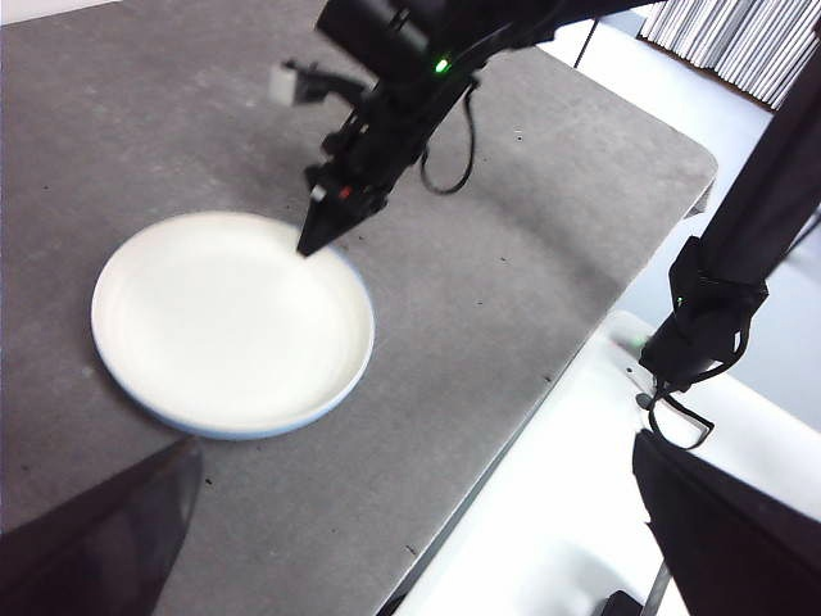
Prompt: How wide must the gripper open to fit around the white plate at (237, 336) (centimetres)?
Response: I'd estimate 22.8 centimetres.

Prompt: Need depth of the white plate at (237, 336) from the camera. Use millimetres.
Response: 502 millimetres.

